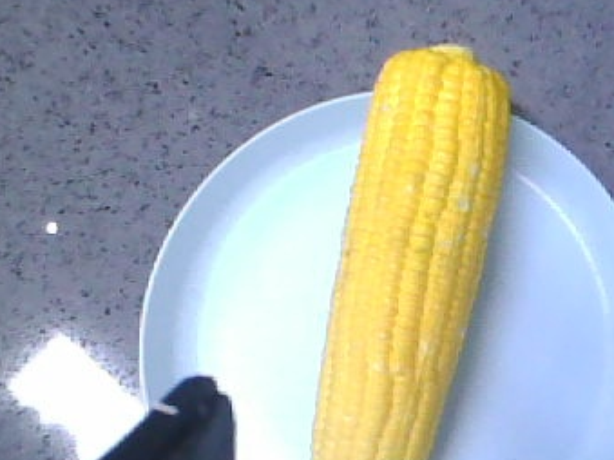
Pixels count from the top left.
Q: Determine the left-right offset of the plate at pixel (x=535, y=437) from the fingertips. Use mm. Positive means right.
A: 36
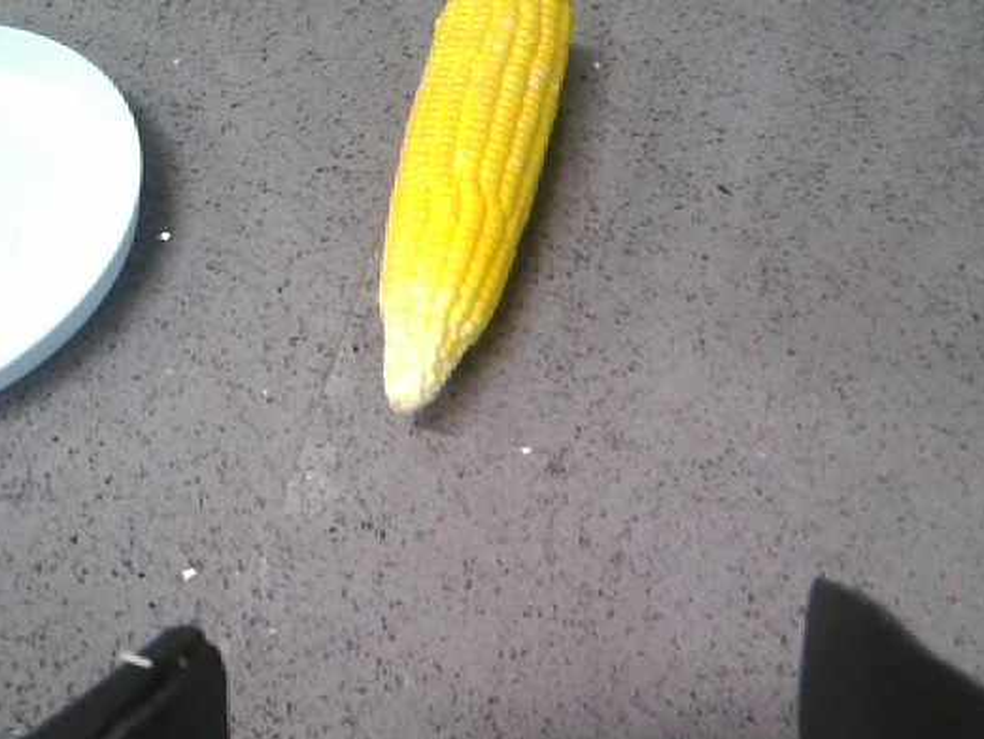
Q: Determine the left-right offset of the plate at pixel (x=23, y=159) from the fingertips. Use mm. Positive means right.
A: -188
